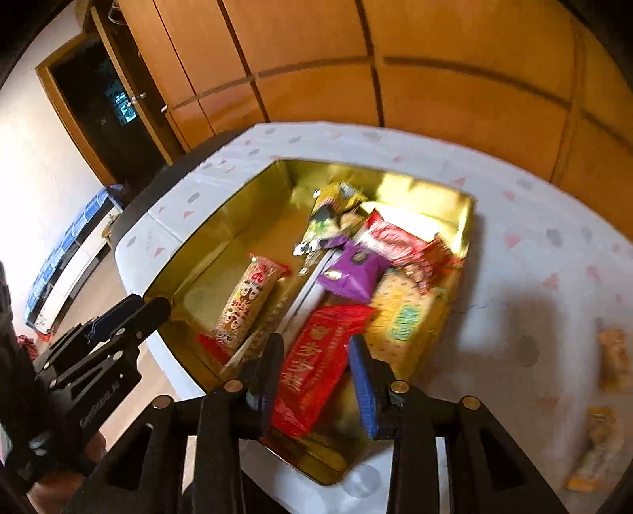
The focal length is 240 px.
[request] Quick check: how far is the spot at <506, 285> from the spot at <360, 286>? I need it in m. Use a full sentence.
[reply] The estimated distance from the spot at <360, 286> to the spot at <506, 285> is 0.157m.
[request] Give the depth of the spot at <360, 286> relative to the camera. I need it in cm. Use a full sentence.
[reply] From the lens, the spot at <360, 286> is about 20.3cm away.
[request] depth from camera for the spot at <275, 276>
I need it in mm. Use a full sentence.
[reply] The spot at <275, 276> lies at roughly 239mm from the camera.
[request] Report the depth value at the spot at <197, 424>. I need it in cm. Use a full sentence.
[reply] The camera is separated from the spot at <197, 424> by 6.2cm.
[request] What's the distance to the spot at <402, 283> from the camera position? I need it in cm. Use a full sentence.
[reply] Measured from the camera, the spot at <402, 283> is 20.2cm away.
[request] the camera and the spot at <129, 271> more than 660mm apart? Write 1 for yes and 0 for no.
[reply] 0
